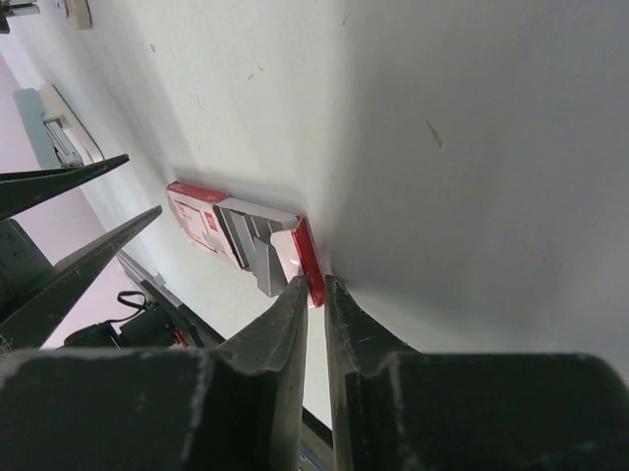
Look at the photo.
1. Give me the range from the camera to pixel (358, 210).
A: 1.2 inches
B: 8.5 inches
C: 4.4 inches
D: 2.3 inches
C
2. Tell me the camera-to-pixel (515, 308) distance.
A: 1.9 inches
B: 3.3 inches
B
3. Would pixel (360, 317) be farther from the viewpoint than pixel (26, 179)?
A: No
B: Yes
A
